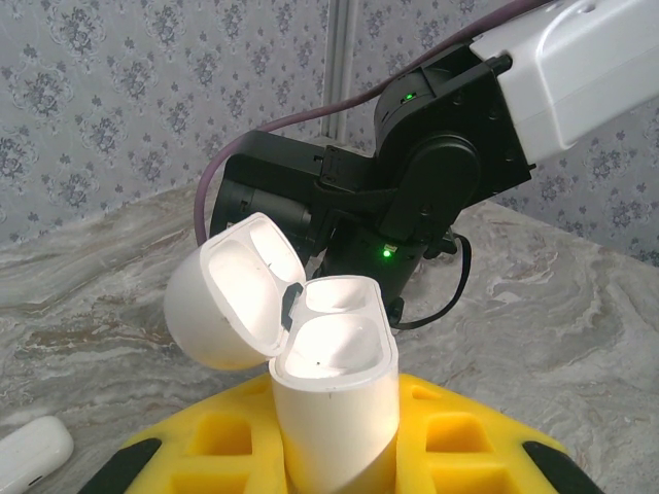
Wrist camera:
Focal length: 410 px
The case at (336, 391) appears at a camera distance of 58 mm.
Pixel (241, 68) has a depth from the camera of 684 mm.
Along the camera's viewing axis, pixel (486, 72) is 170 mm out.
